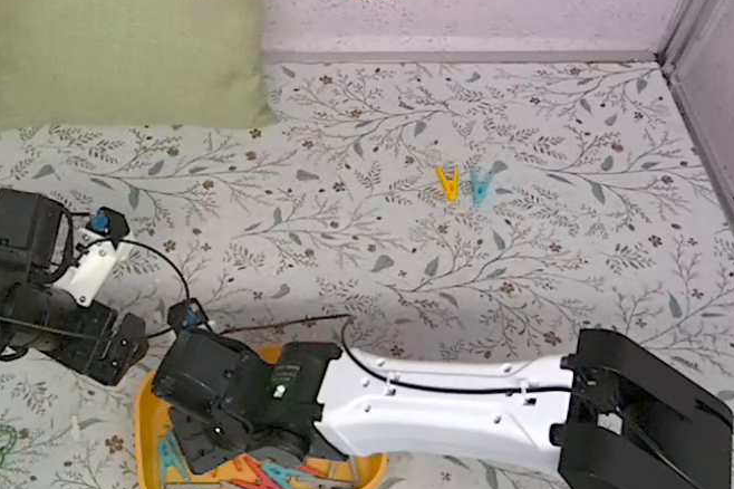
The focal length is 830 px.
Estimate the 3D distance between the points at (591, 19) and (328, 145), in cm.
46.3
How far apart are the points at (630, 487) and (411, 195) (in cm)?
64.5
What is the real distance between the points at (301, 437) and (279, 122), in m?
0.62
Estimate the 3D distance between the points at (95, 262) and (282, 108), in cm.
46.4
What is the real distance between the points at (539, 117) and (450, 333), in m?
0.38
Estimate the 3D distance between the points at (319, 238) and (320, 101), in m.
0.23
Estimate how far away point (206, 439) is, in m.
0.76
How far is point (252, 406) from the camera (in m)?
0.65
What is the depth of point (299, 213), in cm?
107.2
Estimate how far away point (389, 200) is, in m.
1.08
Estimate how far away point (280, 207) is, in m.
1.08
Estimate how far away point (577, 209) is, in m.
1.08
